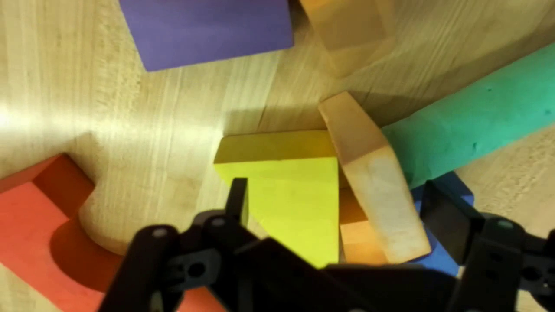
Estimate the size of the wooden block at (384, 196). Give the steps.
Physical size ≈ 10.2 cm
Opposite edges: (338, 94), (412, 259)
Size in pixels = √((412 − 338)² + (259 − 94)²) = 181 px
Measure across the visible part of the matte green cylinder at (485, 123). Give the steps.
Physical size ≈ 3.7 cm
Opposite edges: (468, 86), (498, 148)
Size in pixels = √((498 − 468)² + (148 − 86)²) = 69 px
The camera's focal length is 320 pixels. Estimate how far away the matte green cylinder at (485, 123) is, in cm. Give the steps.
Depth = focal length × physical size ÷ size in pixels = 320 × 3.7 ÷ 69 = 17.2 cm
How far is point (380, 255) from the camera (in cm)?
23.1
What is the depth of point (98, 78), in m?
0.201
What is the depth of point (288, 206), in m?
0.204
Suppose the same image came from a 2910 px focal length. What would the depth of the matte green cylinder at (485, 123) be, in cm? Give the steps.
Depth = focal length × physical size ÷ size in pixels = 2910 × 3.7 ÷ 69 = 156.0 cm
